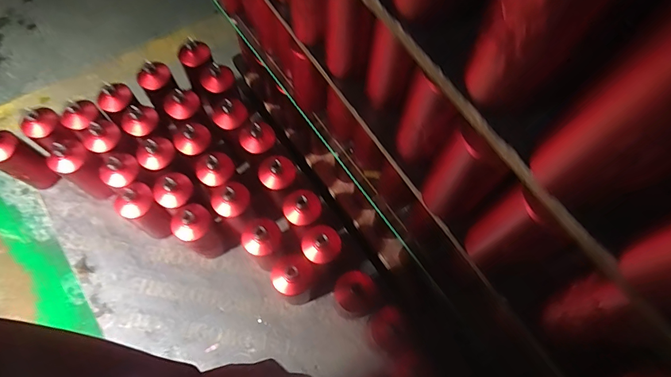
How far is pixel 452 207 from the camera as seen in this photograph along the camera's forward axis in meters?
0.534

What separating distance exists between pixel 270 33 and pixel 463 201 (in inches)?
23.56

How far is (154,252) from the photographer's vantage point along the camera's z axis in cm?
99.6

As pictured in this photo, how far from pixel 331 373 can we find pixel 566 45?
817 millimetres

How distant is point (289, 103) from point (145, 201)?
0.437 meters

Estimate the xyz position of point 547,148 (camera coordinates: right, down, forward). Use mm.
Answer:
(172, -32, 324)

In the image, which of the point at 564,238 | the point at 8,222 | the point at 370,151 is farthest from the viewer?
the point at 8,222

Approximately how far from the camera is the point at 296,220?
88.4cm

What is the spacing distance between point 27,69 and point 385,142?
4.312ft

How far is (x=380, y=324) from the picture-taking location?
0.779m

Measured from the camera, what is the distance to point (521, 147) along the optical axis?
1.134 ft

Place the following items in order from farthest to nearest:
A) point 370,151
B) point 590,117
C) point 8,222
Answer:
point 8,222
point 370,151
point 590,117

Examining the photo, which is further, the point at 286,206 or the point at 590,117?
the point at 286,206

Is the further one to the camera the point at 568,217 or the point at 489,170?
the point at 489,170

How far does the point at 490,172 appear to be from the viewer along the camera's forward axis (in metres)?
0.438

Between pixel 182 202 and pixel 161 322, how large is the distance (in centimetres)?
29.5

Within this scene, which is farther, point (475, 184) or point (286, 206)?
point (286, 206)

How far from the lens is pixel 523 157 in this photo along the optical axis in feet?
1.135

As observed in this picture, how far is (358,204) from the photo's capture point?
1048 mm

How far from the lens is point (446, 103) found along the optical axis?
456 mm

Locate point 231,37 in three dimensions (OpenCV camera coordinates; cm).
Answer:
(-37.9, -54.8, 145.2)

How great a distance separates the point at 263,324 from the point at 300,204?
0.316 metres

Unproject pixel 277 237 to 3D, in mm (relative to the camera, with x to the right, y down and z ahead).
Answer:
(-122, 104, 843)
